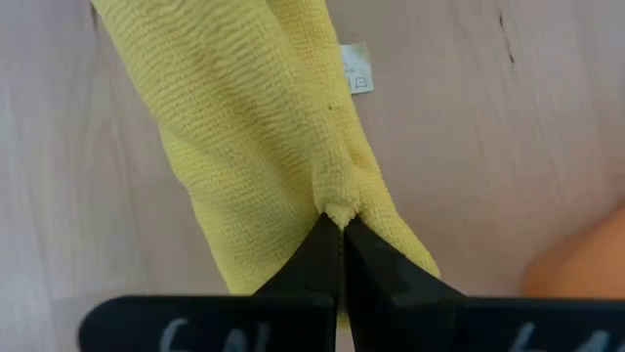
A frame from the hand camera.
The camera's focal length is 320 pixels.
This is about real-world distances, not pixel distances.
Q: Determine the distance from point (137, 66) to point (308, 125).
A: Straight line: 5.3 cm.
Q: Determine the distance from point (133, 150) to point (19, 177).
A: Straight line: 5.1 cm.
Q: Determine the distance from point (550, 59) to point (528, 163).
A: Straight line: 4.3 cm.
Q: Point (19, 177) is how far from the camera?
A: It's about 13.4 cm away.
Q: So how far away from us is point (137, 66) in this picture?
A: Depth: 9.4 cm.
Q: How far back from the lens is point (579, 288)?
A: Approximately 11.4 cm.
